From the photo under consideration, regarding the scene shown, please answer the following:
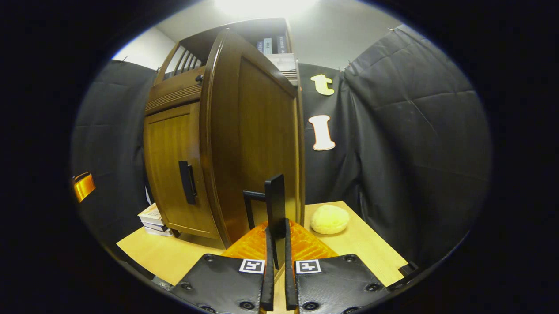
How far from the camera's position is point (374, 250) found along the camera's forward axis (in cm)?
33.5

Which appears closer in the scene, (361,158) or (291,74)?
(291,74)

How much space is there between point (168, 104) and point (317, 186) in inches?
48.48

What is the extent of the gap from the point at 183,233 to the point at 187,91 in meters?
0.720

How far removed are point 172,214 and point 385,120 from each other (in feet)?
4.084

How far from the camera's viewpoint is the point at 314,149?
3.926 ft

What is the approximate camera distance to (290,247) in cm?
8.1

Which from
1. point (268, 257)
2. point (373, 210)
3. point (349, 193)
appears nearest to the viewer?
point (268, 257)

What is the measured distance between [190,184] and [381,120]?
1.062 metres

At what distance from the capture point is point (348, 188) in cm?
111.3

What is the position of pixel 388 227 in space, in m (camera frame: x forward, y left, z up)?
(0.613, -0.717, -0.521)

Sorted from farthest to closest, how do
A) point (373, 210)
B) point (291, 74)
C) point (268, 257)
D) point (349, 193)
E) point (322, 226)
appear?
point (349, 193) > point (373, 210) > point (322, 226) > point (291, 74) > point (268, 257)

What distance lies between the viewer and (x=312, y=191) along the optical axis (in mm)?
1213

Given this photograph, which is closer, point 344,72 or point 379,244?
point 379,244

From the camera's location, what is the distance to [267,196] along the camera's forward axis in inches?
4.44

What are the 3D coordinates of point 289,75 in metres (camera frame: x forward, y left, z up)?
(0.334, -0.028, 0.257)

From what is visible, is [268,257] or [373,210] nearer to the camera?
[268,257]

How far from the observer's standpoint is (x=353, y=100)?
1055mm

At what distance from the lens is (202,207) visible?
0.382 m

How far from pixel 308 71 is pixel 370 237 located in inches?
63.36

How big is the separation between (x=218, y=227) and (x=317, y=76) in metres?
1.548

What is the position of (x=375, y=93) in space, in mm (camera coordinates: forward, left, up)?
(729, -664, 508)

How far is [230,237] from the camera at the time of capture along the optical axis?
0.135 m
